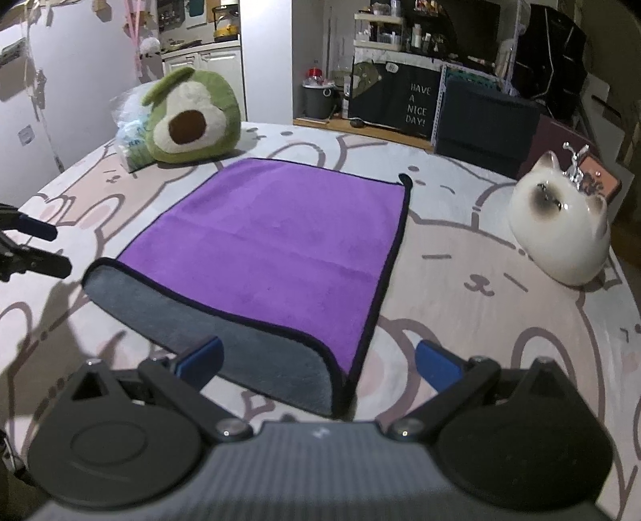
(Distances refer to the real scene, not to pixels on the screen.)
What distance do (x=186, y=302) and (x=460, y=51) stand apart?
7.714 ft

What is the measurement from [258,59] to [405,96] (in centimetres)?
111.5

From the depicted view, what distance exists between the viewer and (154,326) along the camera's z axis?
0.739ft

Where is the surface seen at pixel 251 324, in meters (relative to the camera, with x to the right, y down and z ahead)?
(-0.054, 0.041, 0.228)

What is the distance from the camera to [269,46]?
1.67 meters

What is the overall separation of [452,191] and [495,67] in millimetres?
1943

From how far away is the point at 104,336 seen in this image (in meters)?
0.23

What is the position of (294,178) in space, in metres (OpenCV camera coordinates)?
(-0.038, -0.135, 0.414)

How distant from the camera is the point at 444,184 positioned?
0.43 meters

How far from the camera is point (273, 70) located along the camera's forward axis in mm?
1814

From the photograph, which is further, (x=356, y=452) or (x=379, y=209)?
(x=379, y=209)

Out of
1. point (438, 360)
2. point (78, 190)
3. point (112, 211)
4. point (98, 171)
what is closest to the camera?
point (438, 360)

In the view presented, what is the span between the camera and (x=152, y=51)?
2.603 feet

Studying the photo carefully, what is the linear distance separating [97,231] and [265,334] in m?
0.33

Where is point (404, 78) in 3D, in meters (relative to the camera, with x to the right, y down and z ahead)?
(0.559, -1.286, 1.618)

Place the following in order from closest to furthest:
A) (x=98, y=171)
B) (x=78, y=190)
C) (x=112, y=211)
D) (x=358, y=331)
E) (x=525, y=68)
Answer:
(x=358, y=331)
(x=112, y=211)
(x=78, y=190)
(x=98, y=171)
(x=525, y=68)

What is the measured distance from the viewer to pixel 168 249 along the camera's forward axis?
1.010 feet

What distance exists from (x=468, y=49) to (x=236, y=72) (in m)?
1.78

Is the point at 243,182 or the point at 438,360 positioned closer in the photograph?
the point at 438,360

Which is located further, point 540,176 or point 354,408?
point 540,176

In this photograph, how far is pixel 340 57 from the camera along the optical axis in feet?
6.52

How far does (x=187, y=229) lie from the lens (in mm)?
331

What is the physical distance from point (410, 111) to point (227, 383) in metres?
2.08
